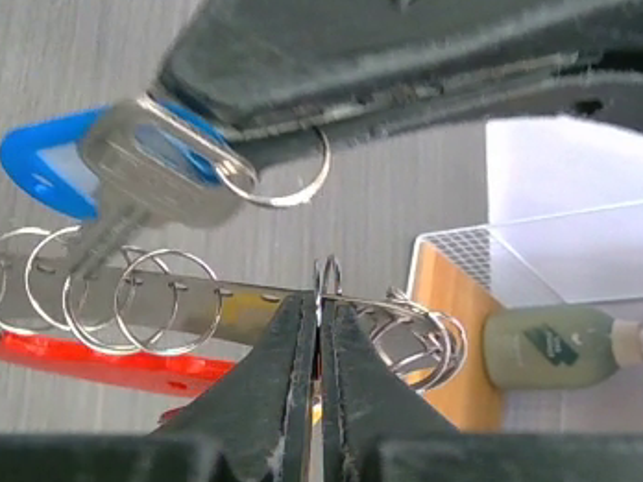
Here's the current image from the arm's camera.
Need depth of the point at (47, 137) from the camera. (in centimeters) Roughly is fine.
11 centimeters
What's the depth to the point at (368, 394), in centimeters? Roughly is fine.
9 centimeters
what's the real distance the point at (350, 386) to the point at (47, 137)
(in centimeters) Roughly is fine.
6 centimeters
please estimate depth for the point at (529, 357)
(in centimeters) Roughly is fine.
75 centimeters
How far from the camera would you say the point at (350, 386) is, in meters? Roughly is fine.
0.09 meters
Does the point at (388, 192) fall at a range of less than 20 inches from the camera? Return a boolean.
false
